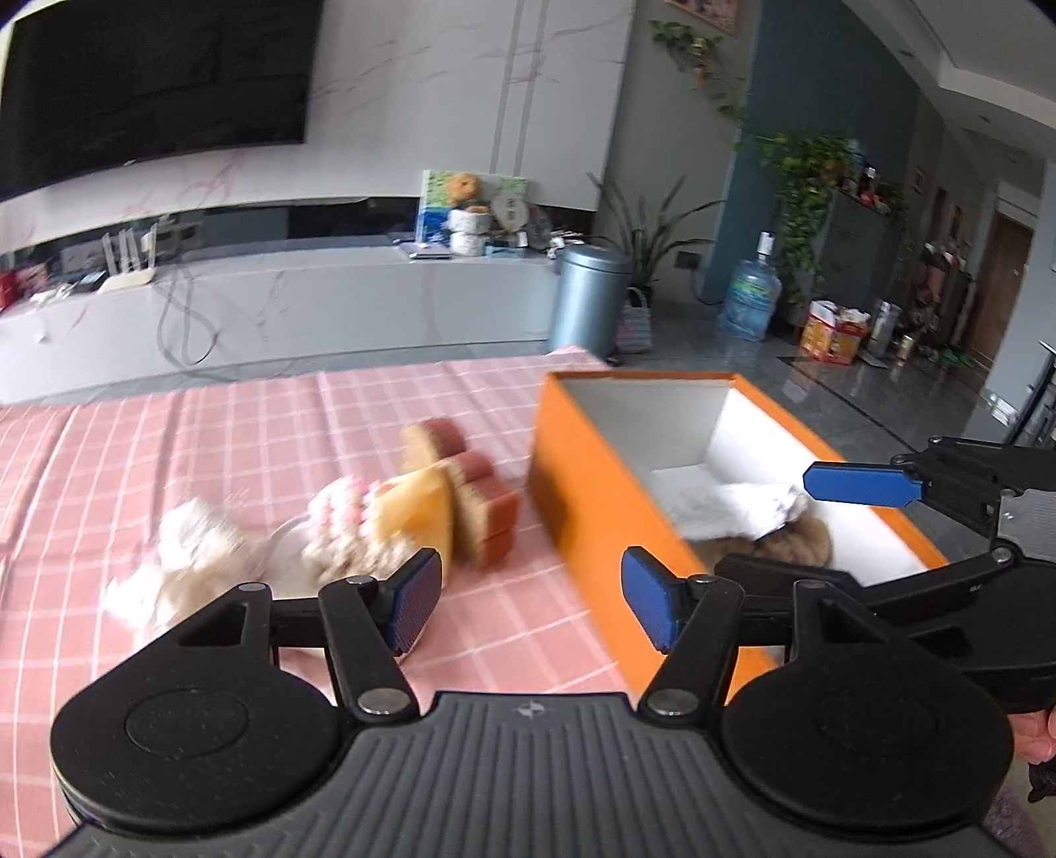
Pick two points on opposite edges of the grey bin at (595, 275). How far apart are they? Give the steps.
Real size ~ 22.5 cm
Opposite edges: (558, 295), (622, 306)
Size in pixels = sqrt((622 - 558)**2 + (306 - 295)**2) = 65 px
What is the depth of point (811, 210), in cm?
213.7
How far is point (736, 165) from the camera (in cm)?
204.6
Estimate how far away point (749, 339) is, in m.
2.382
